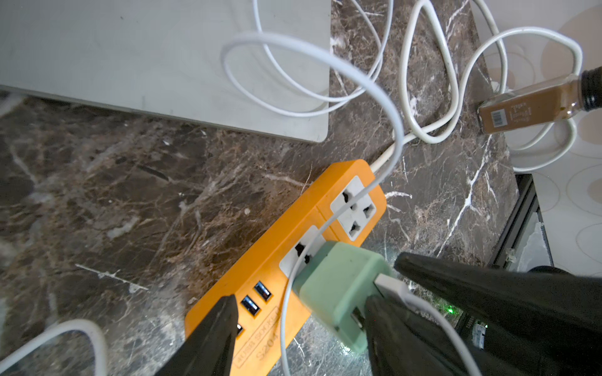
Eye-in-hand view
Query: What margin of depth does the point at (388,215) have over the point at (68,22)?
1) 0.059 m
2) 0.029 m
3) 0.121 m
4) 0.248 m
Result: 3)
Query: Along the viewing direction, how far away is the point at (341,141)?
1) 0.190 m
2) 0.018 m
3) 0.039 m
4) 0.086 m
Result: 1)
Query: Guess how far the orange power strip located at (286,227) is from the lens.
1) 0.329 m
2) 0.091 m
3) 0.139 m
4) 0.214 m
Result: 3)
Query: Give me the depth of the point at (202,141).
1) 0.236 m
2) 0.410 m
3) 0.136 m
Result: 3)
Query: How far is the point at (333,185) from me, looking through this camera?
1) 0.238 m
2) 0.091 m
3) 0.384 m
4) 0.148 m
Result: 4)
Query: Need to know if the point at (412,17) is further from the camera than the point at (224,161).
1) No
2) Yes
Result: 2)
